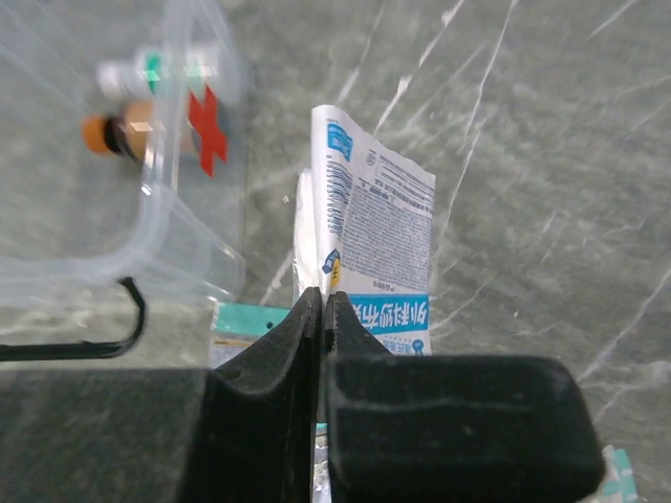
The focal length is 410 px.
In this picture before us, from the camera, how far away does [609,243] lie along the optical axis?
266mm

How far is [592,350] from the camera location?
248mm

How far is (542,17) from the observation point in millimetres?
322

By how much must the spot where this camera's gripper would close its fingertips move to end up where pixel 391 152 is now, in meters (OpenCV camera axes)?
(0.025, -0.060, 0.034)

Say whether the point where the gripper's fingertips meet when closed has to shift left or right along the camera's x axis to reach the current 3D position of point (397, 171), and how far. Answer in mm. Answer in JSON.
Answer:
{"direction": "right", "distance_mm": 28}

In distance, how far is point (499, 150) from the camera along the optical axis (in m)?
0.29

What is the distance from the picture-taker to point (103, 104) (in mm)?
349

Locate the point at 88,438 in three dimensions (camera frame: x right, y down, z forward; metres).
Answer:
(-0.019, 0.014, 0.030)

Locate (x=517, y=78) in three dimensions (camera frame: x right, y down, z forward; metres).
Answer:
(0.132, -0.129, 0.309)

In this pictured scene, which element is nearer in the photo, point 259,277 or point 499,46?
point 259,277

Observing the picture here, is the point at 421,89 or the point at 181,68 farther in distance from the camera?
the point at 421,89

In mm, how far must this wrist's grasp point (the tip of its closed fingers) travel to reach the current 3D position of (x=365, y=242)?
28

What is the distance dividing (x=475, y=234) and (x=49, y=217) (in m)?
0.32

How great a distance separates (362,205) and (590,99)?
23.6cm

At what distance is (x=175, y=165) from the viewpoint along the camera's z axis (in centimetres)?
18.8

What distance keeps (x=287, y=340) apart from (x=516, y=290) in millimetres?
209

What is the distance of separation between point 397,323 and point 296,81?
0.766 ft

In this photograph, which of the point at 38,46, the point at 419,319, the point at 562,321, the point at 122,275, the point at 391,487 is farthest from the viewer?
the point at 38,46

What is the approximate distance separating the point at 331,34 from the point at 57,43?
218mm

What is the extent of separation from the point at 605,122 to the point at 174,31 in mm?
285

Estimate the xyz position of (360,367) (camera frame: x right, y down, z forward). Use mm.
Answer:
(1, 10, 34)

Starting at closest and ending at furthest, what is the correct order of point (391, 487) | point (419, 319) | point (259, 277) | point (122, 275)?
point (391, 487) → point (122, 275) → point (419, 319) → point (259, 277)

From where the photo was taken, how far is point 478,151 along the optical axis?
29.5 cm

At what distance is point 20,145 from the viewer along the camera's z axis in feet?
1.14

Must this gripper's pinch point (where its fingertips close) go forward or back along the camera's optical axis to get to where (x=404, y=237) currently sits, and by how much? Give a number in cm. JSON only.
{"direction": "forward", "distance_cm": 3.7}

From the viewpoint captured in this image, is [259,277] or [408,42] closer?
[259,277]

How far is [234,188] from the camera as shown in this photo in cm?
31.0
